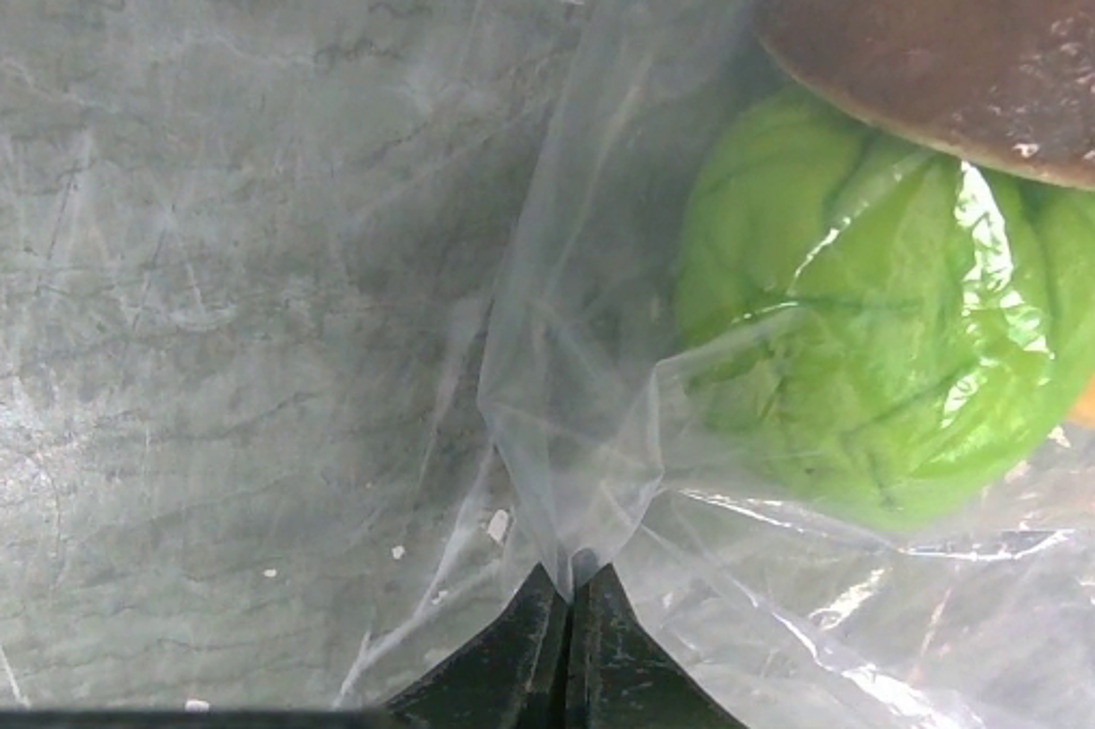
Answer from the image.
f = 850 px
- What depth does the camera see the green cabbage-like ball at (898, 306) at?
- It's about 11.2 cm away.
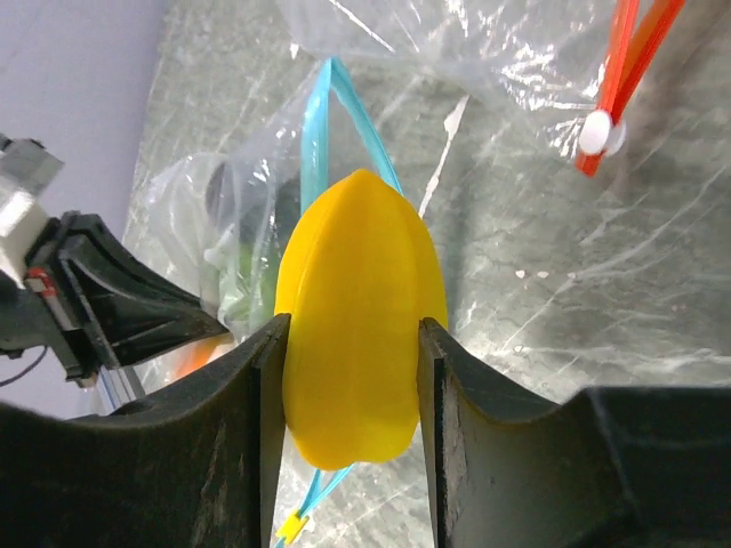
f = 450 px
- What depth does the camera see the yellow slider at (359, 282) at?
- It's about 13.4 cm away.
